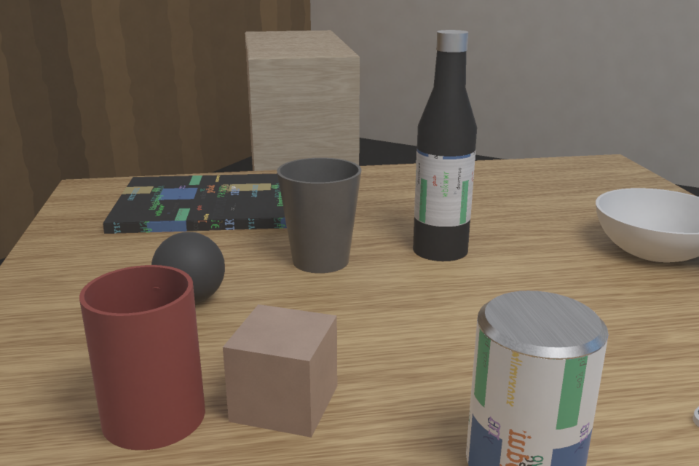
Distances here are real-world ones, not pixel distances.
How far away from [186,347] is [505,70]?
12.674ft

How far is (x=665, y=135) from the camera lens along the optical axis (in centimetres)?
372.9

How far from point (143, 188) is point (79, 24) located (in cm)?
243.9

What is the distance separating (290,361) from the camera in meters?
0.452

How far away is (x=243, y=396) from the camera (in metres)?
0.475

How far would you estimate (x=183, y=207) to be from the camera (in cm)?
83.9

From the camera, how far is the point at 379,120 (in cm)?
456.0

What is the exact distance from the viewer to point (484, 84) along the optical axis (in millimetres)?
4126

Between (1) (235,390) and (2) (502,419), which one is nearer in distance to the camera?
(2) (502,419)

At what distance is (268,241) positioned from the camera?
2.557 feet

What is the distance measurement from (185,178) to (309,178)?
0.278 meters

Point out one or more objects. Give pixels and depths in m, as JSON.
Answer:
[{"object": "mug", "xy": [144, 355], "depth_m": 0.433}, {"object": "ball", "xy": [194, 261], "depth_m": 0.609}]

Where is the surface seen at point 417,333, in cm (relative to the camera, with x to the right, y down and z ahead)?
(5.9, 8.6, 59.8)

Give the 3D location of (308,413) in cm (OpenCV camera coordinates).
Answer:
(-2.8, 12.2, 46.5)

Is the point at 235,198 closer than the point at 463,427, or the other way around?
the point at 463,427

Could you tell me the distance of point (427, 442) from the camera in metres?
0.468

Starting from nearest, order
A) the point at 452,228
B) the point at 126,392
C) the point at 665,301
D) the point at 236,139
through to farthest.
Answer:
the point at 126,392 → the point at 665,301 → the point at 452,228 → the point at 236,139

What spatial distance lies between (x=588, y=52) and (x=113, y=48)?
8.091ft
